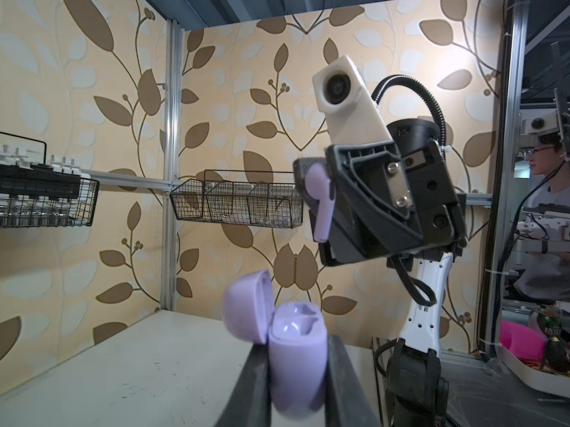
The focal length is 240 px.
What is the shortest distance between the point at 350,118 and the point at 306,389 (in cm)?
17.4

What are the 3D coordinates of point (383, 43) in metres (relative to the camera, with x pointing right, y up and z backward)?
(0.292, 0.468, -0.683)

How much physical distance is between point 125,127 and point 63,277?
1.333 ft

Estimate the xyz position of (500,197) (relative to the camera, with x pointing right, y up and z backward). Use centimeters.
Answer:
(55.1, 3.8, -57.4)

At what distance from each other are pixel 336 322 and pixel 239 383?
0.750 metres

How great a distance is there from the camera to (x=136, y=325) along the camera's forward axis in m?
0.745

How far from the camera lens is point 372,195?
4.61 inches

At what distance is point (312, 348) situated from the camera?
0.072 meters

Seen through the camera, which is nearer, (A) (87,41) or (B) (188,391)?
(B) (188,391)

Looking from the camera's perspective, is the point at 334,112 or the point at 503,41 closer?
the point at 334,112

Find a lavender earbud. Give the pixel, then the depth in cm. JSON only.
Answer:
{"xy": [318, 196], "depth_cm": 10.9}

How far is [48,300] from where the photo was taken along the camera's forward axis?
577 mm

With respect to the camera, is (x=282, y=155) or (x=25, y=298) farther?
(x=282, y=155)

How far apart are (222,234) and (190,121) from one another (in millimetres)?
398

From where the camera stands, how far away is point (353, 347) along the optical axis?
64.9cm

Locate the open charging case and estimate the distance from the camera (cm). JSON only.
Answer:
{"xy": [298, 355], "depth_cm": 7.1}

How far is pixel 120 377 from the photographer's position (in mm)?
537

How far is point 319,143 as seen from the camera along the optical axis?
0.739 metres

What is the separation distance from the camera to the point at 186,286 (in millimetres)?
907
